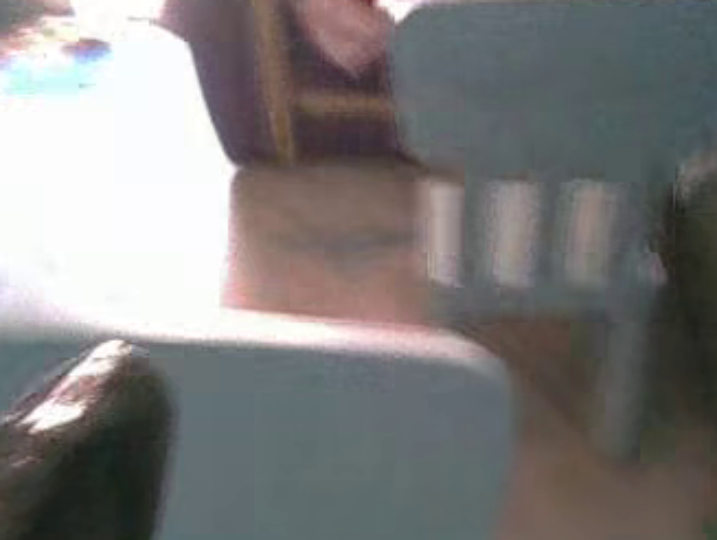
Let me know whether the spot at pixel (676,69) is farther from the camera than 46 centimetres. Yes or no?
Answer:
Yes
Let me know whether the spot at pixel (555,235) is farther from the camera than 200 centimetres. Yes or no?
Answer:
No
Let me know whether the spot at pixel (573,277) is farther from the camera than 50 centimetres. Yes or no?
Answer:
Yes
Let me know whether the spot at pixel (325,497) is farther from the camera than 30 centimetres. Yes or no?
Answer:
Yes
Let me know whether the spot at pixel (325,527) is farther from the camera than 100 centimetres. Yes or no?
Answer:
No
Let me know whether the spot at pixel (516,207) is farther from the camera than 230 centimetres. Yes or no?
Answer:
No
